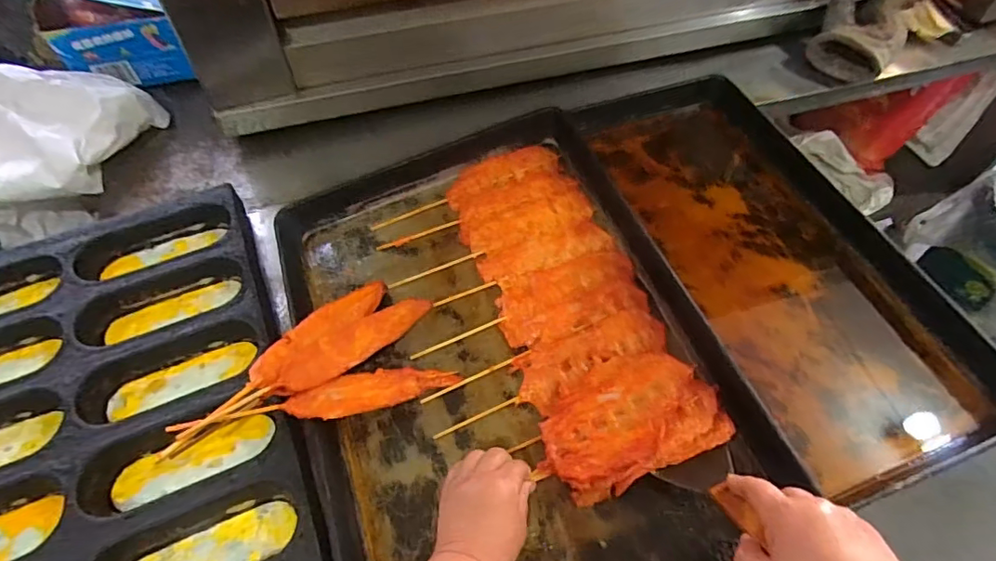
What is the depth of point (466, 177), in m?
0.704
